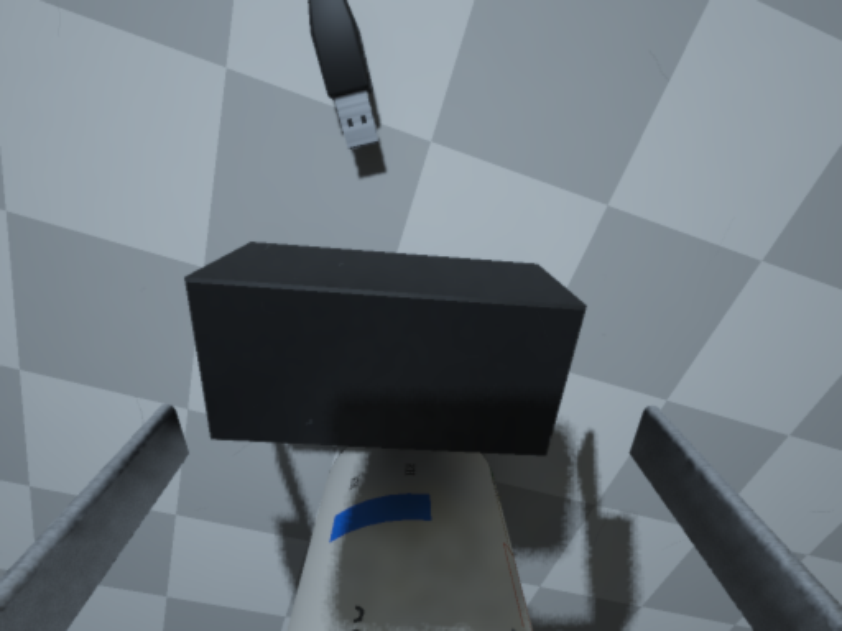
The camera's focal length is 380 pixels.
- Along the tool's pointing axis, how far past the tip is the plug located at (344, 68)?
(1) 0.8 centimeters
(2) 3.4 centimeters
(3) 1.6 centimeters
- 2
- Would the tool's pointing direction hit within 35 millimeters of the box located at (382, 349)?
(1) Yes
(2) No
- 1
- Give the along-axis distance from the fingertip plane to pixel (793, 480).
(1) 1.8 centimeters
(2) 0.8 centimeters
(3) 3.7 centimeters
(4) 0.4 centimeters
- 3
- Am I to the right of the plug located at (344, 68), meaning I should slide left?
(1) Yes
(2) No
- 1
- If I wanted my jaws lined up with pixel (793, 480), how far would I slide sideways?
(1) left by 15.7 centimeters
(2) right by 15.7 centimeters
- 2
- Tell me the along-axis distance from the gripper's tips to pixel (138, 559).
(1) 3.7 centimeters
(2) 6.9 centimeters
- 1
